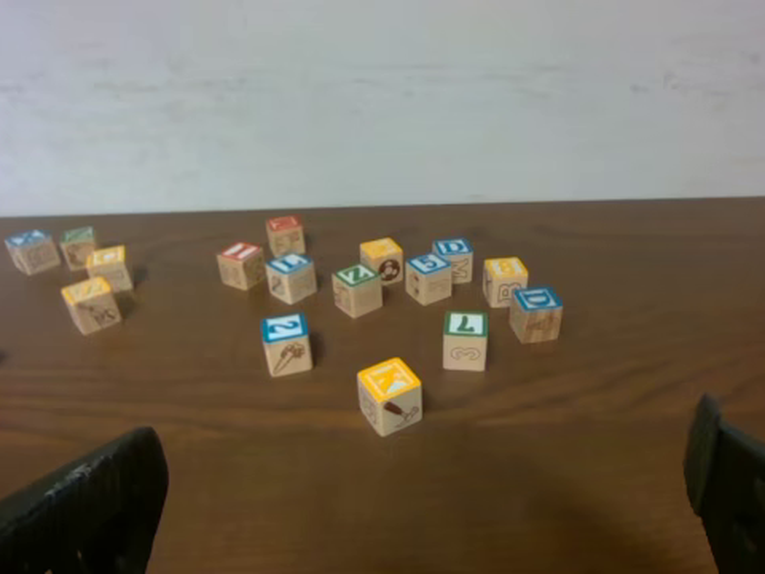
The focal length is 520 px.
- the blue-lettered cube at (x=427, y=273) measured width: 4 cm
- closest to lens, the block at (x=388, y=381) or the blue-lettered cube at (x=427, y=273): the block
